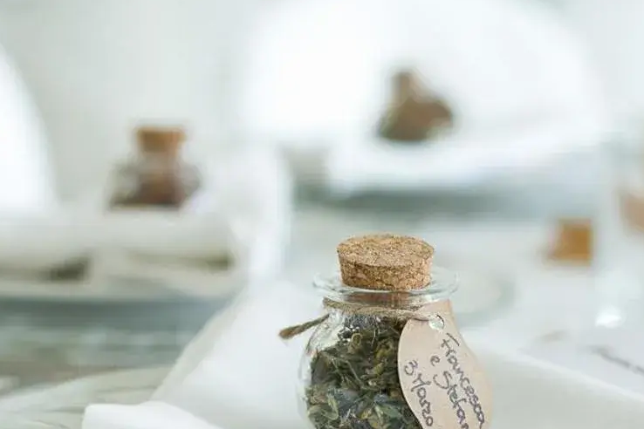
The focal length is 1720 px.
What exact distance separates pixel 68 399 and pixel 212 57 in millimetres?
2387

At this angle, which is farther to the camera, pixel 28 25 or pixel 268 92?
pixel 28 25

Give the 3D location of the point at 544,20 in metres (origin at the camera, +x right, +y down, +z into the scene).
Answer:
(0.27, -0.24, 2.15)

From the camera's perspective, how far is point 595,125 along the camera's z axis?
1478 mm

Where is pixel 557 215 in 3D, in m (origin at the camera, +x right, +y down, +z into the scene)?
(0.17, 0.00, 1.23)

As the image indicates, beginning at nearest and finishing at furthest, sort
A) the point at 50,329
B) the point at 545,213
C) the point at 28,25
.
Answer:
1. the point at 50,329
2. the point at 545,213
3. the point at 28,25

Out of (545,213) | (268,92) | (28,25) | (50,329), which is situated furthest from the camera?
(28,25)

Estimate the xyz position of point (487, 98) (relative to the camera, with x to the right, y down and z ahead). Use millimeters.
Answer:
(202, -142, 2111)

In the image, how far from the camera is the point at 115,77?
287 centimetres

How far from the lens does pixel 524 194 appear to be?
128 cm

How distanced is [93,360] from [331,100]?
4.33 ft

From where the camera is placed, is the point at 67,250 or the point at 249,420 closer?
the point at 249,420

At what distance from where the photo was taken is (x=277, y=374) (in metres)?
0.61

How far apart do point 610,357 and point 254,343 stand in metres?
0.15

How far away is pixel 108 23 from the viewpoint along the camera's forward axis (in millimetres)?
2856

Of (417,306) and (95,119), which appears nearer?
(417,306)

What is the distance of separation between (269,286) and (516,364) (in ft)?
0.47

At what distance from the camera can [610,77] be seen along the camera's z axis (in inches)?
137

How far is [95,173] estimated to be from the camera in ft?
9.00

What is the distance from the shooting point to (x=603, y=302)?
3.04ft

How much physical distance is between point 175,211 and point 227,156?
0.12 m

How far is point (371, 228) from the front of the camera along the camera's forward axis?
3.82 feet

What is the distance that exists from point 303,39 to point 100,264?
4.05 ft
